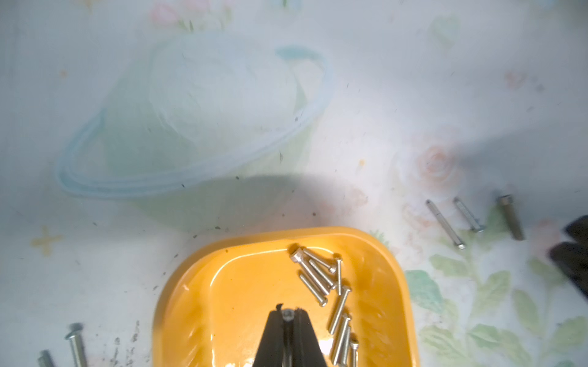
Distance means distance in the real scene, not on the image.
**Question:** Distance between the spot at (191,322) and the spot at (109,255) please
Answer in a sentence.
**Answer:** Taking depth into account, the spot at (191,322) and the spot at (109,255) are 0.090 m apart.

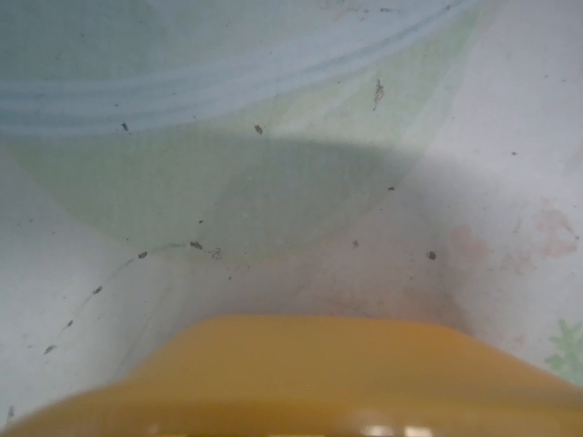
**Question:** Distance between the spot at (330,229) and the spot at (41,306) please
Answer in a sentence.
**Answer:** Taking depth into account, the spot at (330,229) and the spot at (41,306) are 0.114 m apart.

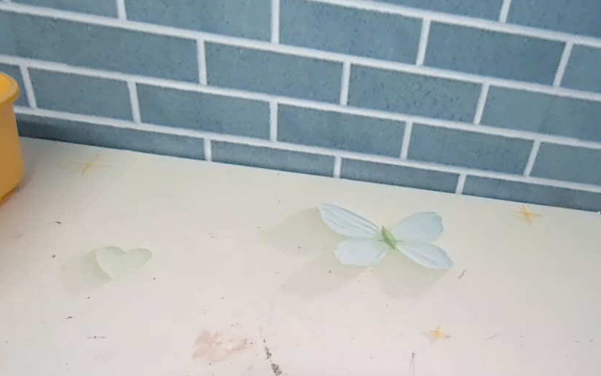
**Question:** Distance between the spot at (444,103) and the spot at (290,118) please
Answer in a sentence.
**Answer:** Taking depth into account, the spot at (444,103) and the spot at (290,118) are 0.142 m apart.

